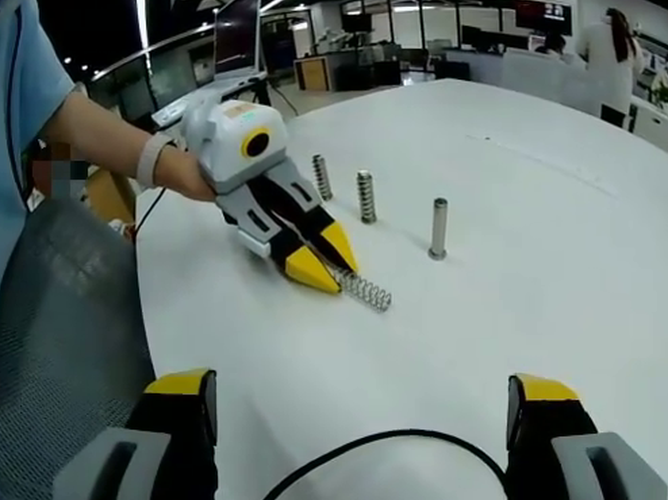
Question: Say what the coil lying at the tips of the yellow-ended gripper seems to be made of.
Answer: Shiny metal wire

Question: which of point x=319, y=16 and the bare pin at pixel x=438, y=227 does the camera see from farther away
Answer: point x=319, y=16

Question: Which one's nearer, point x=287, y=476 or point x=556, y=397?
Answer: point x=556, y=397

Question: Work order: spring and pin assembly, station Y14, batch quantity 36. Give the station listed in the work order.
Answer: The station listed is Y14.

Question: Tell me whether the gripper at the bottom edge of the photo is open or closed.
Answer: The gripper at the bottom edge is open.

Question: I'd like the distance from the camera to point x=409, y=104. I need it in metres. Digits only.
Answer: 0.663

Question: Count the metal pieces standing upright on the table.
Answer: There are three metal pieces standing upright on the table.

